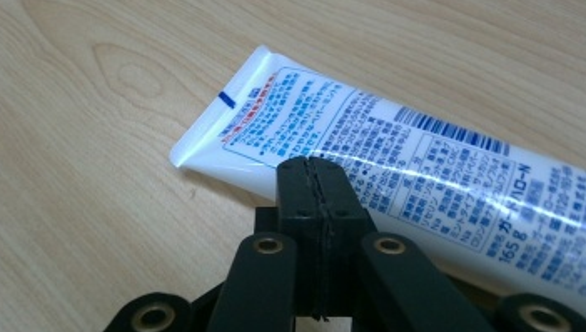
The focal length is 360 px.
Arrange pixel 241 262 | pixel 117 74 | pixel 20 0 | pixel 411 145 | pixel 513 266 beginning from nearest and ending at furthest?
pixel 241 262 → pixel 513 266 → pixel 411 145 → pixel 117 74 → pixel 20 0

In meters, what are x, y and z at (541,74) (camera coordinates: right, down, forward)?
(0.103, -0.038, 0.154)

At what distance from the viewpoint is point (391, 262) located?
2.60 inches

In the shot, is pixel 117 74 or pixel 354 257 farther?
pixel 117 74

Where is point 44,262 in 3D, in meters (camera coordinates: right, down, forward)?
(-0.083, 0.032, 0.117)

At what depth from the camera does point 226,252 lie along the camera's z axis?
0.119 metres

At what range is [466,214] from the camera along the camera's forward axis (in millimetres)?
107

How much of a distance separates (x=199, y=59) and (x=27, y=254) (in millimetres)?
99

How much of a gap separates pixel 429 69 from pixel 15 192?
0.556ft

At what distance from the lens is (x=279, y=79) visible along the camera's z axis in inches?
5.00

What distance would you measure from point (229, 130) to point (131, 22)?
0.085 m

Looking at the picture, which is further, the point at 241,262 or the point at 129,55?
the point at 129,55

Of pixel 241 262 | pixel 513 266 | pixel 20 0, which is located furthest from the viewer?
pixel 20 0

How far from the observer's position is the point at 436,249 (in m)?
0.092

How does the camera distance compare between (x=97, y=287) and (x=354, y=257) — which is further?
(x=97, y=287)

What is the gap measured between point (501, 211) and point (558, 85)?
8.2 cm

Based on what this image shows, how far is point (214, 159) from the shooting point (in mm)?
128

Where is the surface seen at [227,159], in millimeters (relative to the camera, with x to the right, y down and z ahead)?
(-23, -2, 127)

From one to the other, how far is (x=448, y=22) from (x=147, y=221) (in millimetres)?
154

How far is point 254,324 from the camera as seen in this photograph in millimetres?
51

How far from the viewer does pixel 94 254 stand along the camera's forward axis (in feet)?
0.388

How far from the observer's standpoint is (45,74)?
0.153 metres

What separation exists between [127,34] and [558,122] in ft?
0.609
